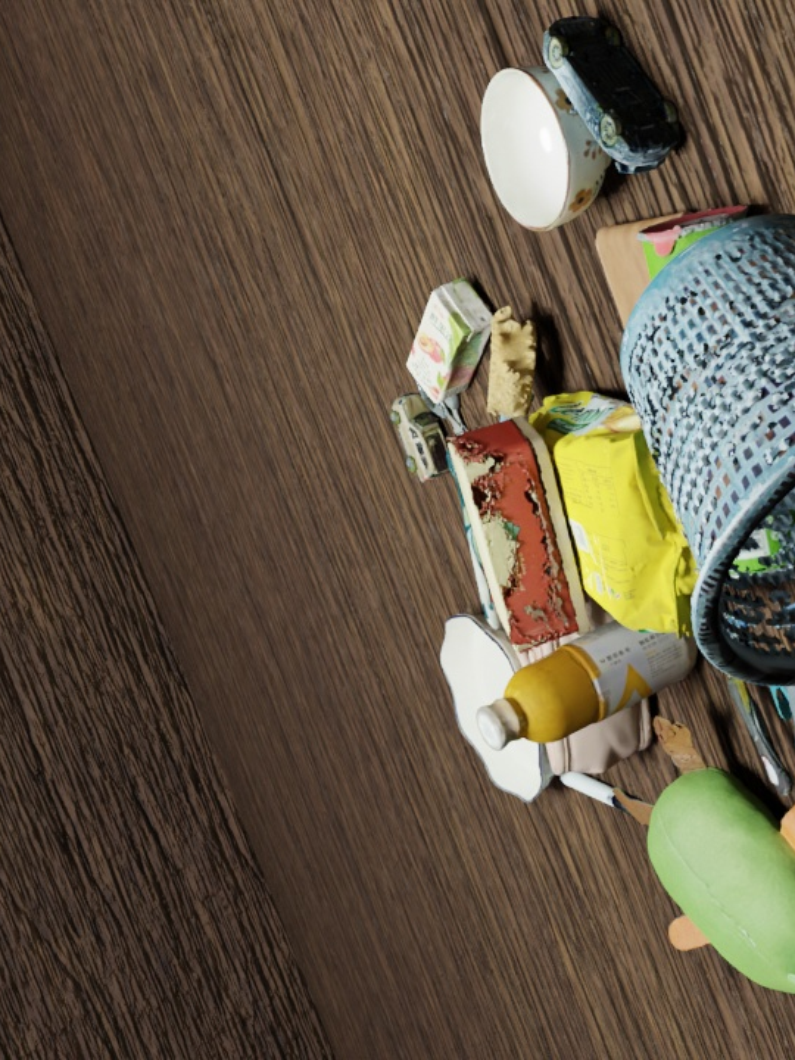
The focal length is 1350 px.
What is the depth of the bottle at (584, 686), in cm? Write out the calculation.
Endpoints: (483, 743), (689, 640)
Real size ≈ 18.2 cm
Size in the image = sqrt((689 - 483)^2 + (743 - 640)^2) = 230 px
Depth = focal length * real size / size in the image = 1350 * 18.2 / 230 = 106.8 cm
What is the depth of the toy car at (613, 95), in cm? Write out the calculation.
Endpoints: (556, 20), (662, 163)
Real size ≈ 11.8 cm
Size in the image = sqrt((662 - 556)^2 + (163 - 20)^2) = 178 px
Depth = focal length * real size / size in the image = 1350 * 11.8 / 178 = 89.5 cm
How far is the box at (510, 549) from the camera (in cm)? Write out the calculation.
Endpoints: (489, 425), (546, 645)
Real size ≈ 17.6 cm
Size in the image = sqrt((546 - 489)^2 + (645 - 425)^2) = 227 px
Depth = focal length * real size / size in the image = 1350 * 17.6 / 227 = 104.7 cm
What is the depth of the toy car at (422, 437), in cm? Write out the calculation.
Endpoints: (407, 393), (436, 477)
Real size ≈ 8.9 cm
Size in the image = sqrt((436 - 407)^2 + (477 - 393)^2) = 89 px
Depth = focal length * real size / size in the image = 1350 * 8.9 / 89 = 135.0 cm
